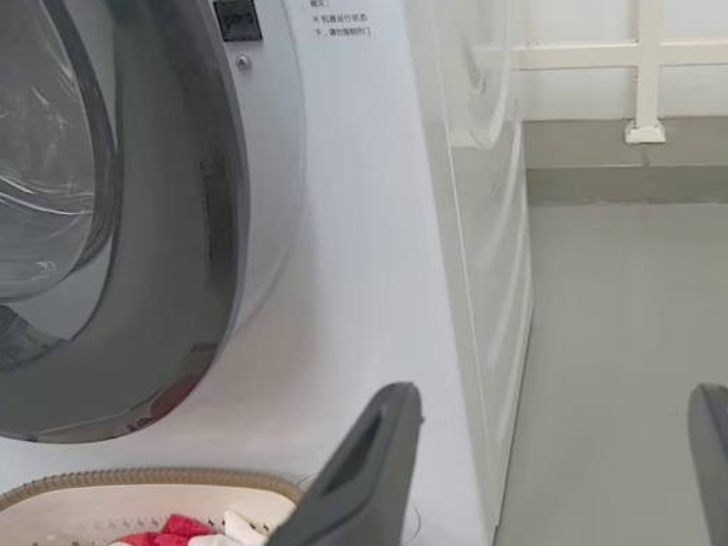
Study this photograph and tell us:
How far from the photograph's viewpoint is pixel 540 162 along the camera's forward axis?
123.8 cm

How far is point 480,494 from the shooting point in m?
0.530

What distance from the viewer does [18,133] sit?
0.530m

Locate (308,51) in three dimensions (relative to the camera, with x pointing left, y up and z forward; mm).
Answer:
(26, 114, 385)

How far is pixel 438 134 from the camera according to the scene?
0.419m

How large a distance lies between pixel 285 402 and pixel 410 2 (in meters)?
0.295

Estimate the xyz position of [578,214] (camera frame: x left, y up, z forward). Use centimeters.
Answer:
(-37.9, 10.8, 119.4)

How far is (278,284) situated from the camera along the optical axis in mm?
469

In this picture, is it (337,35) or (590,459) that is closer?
(337,35)

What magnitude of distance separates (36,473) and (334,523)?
0.647 metres

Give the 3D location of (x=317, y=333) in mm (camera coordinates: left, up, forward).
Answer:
(31, -42, 483)

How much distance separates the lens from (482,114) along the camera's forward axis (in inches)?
22.00

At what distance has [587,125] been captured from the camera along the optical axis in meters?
1.346

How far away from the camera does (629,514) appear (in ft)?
1.972

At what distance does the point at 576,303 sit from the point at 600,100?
56.3 centimetres

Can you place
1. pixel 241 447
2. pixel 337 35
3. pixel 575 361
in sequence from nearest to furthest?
pixel 337 35
pixel 241 447
pixel 575 361

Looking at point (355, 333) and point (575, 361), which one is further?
point (575, 361)

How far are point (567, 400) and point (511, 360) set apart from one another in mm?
118

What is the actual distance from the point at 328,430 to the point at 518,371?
0.291m

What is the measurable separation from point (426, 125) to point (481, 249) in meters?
0.164

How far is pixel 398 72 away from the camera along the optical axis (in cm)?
37.6

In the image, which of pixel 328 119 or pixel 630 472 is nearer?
pixel 328 119

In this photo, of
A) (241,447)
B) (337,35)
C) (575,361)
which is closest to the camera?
(337,35)
